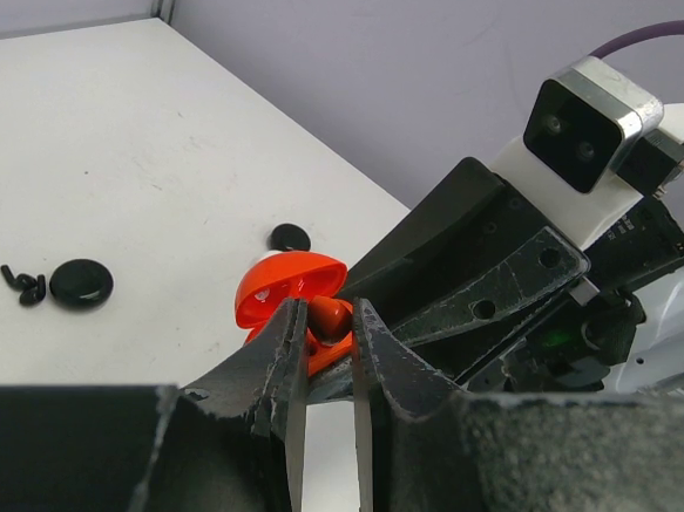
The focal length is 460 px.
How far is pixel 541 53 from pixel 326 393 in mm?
582

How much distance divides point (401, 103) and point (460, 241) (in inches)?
20.98

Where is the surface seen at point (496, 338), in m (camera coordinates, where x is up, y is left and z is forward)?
(-0.034, -0.065, 0.194)

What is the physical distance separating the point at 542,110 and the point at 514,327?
91 mm

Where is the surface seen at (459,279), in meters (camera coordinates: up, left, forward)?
(-0.011, -0.053, 0.212)

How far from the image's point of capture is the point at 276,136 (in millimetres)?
684

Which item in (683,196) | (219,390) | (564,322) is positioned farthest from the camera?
(683,196)

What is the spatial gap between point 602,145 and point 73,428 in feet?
0.645

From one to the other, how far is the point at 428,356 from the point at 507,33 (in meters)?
0.549

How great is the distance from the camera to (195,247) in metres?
0.487

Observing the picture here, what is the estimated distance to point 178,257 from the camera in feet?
1.541

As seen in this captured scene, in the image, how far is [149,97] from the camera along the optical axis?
61.1cm

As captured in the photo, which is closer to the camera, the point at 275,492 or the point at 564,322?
the point at 275,492

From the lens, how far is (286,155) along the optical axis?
666 mm

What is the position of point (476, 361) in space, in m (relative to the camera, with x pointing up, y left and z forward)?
(-0.046, -0.059, 0.203)

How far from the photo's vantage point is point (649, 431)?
0.106 feet

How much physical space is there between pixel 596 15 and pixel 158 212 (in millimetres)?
558

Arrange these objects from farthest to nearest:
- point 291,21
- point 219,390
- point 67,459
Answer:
1. point 291,21
2. point 219,390
3. point 67,459

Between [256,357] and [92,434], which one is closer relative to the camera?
[92,434]

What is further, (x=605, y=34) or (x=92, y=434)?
(x=605, y=34)

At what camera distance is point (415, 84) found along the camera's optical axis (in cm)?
67.1

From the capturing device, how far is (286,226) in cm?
54.6

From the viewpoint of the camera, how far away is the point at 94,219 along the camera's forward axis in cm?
45.2
